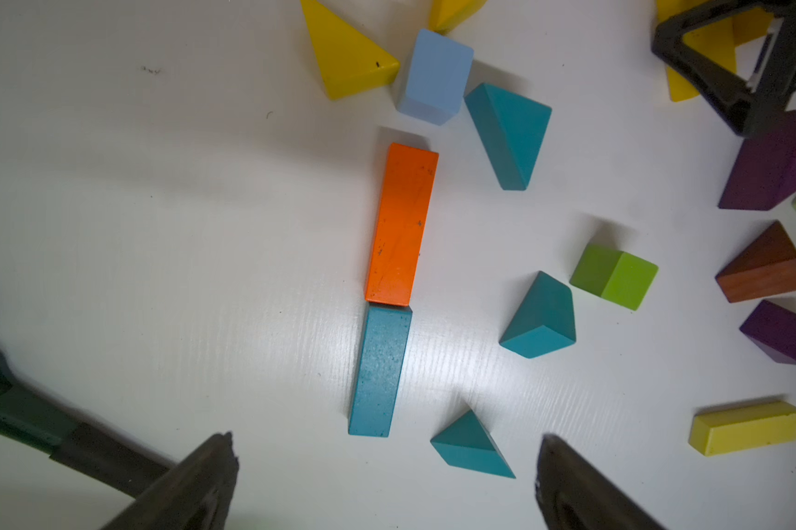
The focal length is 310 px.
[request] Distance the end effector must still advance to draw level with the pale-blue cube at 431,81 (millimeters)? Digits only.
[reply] 117
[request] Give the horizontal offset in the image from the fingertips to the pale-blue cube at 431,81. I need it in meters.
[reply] 0.023 right
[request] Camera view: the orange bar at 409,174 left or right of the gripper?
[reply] right
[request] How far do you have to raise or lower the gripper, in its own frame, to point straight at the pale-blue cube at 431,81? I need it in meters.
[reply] 0.099 up
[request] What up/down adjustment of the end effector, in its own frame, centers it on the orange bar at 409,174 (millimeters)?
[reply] 56 up
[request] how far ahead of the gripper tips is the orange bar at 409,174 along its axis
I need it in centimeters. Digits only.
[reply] 12.4
